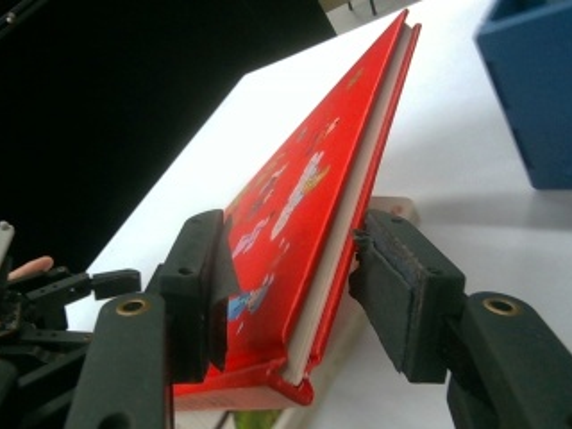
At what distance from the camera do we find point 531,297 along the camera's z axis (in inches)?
6.67

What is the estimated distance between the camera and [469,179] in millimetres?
231

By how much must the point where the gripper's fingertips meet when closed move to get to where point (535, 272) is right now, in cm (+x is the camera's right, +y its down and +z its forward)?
(10.7, 1.8, 6.2)

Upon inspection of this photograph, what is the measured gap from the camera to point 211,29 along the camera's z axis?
4.678 feet

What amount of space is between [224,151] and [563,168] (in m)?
0.378

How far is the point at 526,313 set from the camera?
6.7 cm

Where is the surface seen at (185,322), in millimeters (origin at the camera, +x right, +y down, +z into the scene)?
(-19, 20, 71)

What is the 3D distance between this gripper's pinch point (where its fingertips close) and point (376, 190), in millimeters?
173

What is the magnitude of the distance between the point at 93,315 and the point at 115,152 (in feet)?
2.997

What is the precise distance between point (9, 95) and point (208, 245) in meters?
1.233

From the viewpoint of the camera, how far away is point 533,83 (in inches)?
6.16

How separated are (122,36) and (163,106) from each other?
0.248 metres

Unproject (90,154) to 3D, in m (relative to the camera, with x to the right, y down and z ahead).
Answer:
(-0.603, -0.184, 1.151)

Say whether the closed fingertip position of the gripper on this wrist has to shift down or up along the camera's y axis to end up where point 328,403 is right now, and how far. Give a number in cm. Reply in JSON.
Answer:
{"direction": "down", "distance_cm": 8.5}

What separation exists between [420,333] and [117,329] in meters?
0.053

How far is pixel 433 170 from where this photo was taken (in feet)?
0.828

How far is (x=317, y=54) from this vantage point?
52.7cm

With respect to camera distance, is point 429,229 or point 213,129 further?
point 213,129

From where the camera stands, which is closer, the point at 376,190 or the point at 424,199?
the point at 424,199

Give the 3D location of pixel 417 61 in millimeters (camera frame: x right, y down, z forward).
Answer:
(117, -137, 356)

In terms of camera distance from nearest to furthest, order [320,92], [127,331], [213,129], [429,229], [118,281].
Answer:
[127,331] < [429,229] < [118,281] < [320,92] < [213,129]

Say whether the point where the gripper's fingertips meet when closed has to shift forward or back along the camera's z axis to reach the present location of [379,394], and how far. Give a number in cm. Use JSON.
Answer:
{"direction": "forward", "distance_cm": 6.6}

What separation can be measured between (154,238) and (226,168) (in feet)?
0.388

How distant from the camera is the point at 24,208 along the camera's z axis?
103.2 centimetres

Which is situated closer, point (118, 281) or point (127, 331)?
point (127, 331)

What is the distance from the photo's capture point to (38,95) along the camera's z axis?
1056mm

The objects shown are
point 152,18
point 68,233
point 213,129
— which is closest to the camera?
point 213,129
